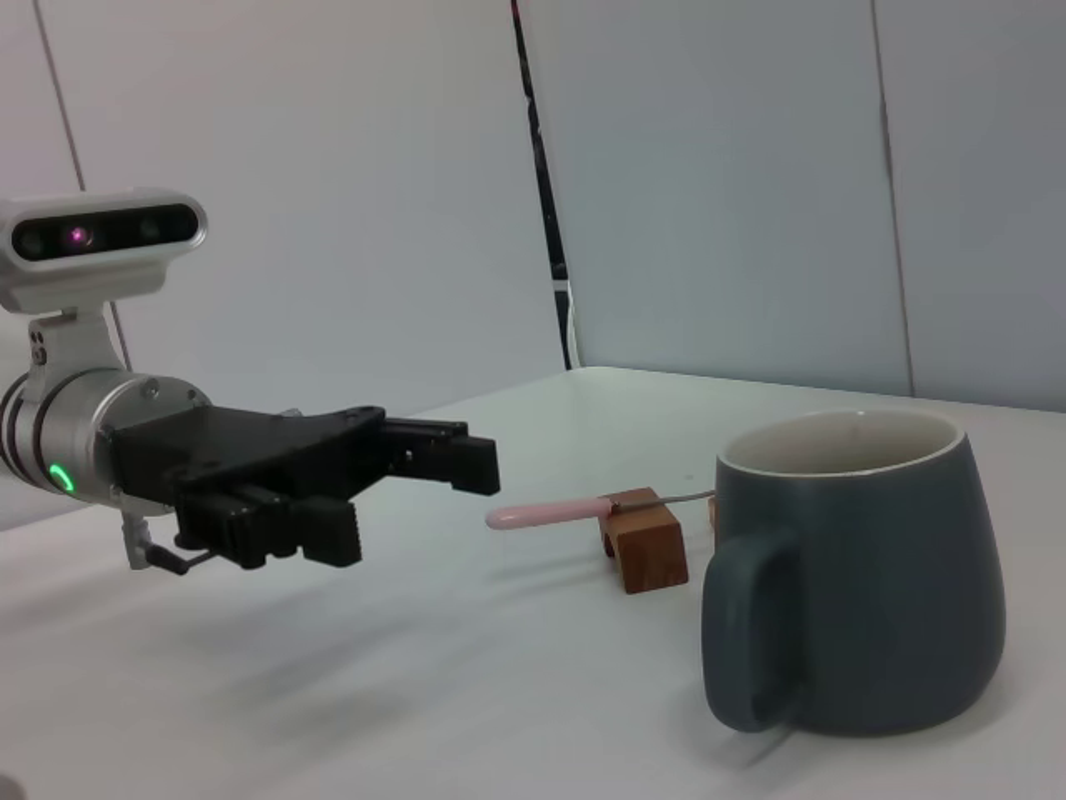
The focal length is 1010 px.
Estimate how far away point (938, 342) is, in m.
0.694
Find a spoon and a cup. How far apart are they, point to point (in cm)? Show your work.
Spoon: pixel (575, 505), depth ≈ 47.7 cm
Cup: pixel (858, 572), depth ≈ 30.2 cm
Offset across the image ≈ 7.9 cm
Depth offset = 47.7 − 30.2 = 17.5 cm
Distance = √(offset across the image² + depth offset²) = √(7.9² + 17.5²) = 19.2 cm
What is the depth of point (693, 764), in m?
0.323
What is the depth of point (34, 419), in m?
0.412
